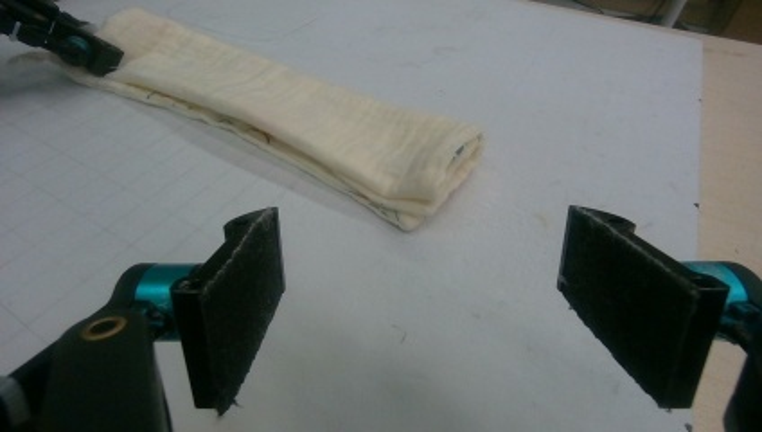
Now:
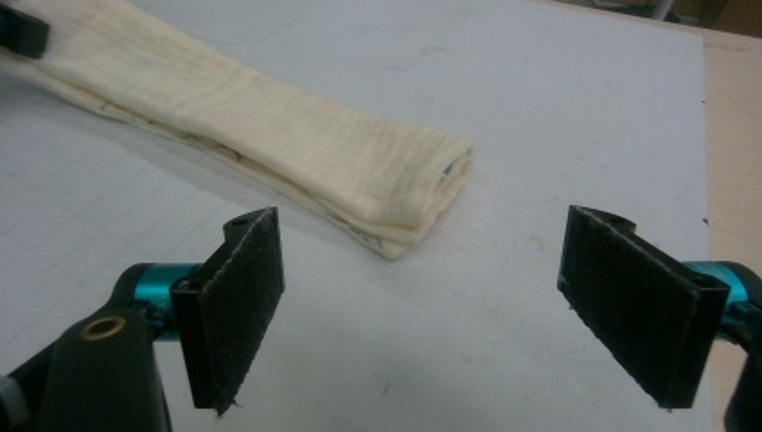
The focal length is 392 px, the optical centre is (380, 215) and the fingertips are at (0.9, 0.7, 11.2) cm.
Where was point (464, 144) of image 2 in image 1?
[475, 130]
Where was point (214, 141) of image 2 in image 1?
[247, 123]
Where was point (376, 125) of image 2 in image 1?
[394, 113]
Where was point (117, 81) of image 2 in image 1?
[163, 74]
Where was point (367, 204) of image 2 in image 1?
[385, 181]
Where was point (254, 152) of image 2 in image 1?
[283, 132]
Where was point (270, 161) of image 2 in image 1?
[298, 141]
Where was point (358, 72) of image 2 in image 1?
[376, 68]
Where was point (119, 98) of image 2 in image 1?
[163, 85]
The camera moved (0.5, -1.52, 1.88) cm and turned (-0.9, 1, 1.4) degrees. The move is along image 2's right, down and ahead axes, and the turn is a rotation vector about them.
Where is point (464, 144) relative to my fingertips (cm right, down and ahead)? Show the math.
In image 1: (475, 130)
Lens distortion: small
Without the rotation = (475, 130) rotated by (0.9, -1, -1.4) degrees = (466, 122)
Shift in y = 122 − 144 = -22 px
Pixels from centre = 122 − 215 = -93 px
Depth = (focal length × move down − pixels from centre × move ahead) / shift = (392 × (-1.52) − (-93) × 1.88) / (-22) = (-595.84 − (-174.84)) / (-22) = -421 / (-22) = 19.1 cm
Right of the camera = (x − centre x) × depth / focal length = (464 − 380) × 19.1 / 392 = 4.1 cm
Down from the camera = (y − centre y) × depth / focal length = (144 − 215) × 19.1 / 392 = -3.5 cm
Offset = (right, down, depth) − fingertips = (4.1, -3.5, 19.1) − (0.9, 0.7, 11.2) = (3.2, -4.2, 7.9) cm
Is that point where the fingertips would close? no
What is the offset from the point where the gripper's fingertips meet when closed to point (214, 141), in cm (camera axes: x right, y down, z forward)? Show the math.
In image 1: (247, 123)
Lens distortion: small
Without the rotation = (247, 123) rotated by (0.9, -1, -1.4) degrees = (236, 119)
Shift in x = 236 − 214 = 22 px
Pixels from centre = 236 − 380 = -144 px
Depth = (focal length × move right − pixels from centre × move ahead) / shift = (392 × 0.5 − (-144) × 1.88) / 22 = (196 − (-270.72)) / 22 = 466.72 / 22 = 21.2 cm
Right of the camera = (x − centre x) × depth / focal length = (214 − 380) × 21.2 / 392 = -9.0 cm
Down from the camera = (y − centre y) × depth / focal length = (141 − 215) × 21.2 / 392 = -4.0 cm
Offset = (right, down, depth) − fingertips = (-9.0, -4.0, 21.2) − (0.9, 0.7, 11.2) = (-9.9, -4.7, 10.0) cm
Is that point where the fingertips would close? no
